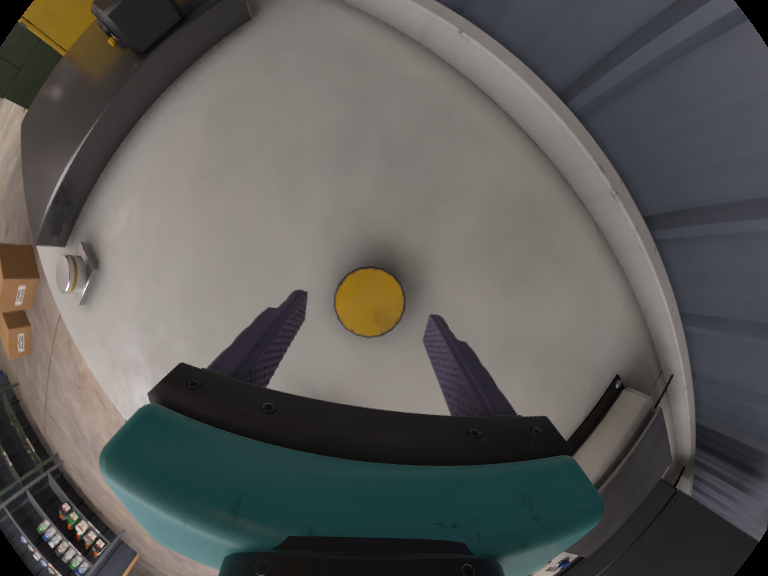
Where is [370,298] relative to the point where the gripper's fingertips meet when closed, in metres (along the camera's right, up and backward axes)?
(0.001, 0.013, -0.030)

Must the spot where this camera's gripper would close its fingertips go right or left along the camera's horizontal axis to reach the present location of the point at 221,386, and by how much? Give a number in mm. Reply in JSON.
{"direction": "left", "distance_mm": 34}

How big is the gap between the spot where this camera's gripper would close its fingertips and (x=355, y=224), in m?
0.099

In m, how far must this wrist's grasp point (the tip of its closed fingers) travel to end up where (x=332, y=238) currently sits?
0.093

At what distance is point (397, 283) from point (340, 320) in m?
0.059

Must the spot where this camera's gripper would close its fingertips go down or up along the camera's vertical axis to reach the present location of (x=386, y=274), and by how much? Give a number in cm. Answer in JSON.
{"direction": "up", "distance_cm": 3.4}

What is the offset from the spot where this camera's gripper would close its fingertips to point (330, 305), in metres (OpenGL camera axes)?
(-0.038, 0.006, -0.052)

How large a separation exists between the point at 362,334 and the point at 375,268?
5.9cm

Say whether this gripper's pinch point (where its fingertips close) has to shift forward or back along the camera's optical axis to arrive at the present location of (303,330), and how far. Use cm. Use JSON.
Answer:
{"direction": "forward", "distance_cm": 5.1}

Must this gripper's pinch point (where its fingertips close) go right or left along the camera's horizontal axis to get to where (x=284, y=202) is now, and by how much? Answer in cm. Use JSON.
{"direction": "left", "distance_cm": 8.6}

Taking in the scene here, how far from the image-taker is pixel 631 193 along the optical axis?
275 millimetres

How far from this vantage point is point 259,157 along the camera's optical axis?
245 mm

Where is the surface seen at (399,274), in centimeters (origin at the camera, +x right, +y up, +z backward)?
(1.5, 1.3, -26.3)

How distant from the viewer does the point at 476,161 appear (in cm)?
26.5

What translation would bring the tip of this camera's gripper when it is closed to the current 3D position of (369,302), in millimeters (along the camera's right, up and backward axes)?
(1, 10, -30)

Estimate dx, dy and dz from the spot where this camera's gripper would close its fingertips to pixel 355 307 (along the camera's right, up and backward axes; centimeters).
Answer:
(-1.2, 0.5, -2.9)

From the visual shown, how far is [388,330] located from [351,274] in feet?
0.193

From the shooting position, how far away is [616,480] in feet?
0.676

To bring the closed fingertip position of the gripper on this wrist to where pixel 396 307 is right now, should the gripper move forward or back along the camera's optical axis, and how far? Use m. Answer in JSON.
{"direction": "forward", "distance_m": 0.032}

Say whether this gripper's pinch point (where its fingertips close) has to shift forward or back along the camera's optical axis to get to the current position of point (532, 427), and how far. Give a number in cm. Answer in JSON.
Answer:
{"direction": "back", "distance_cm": 13.3}
